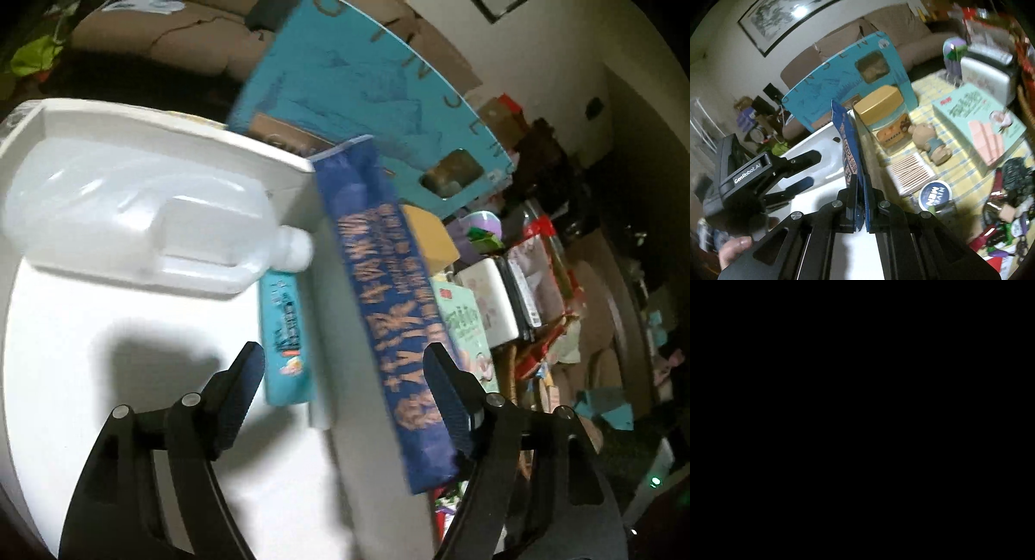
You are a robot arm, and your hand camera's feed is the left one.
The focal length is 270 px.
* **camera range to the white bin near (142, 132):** 12.5 centimetres
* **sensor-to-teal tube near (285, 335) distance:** 21.1 centimetres
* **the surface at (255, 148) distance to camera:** 18.1 centimetres
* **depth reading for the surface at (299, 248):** 22.2 centimetres
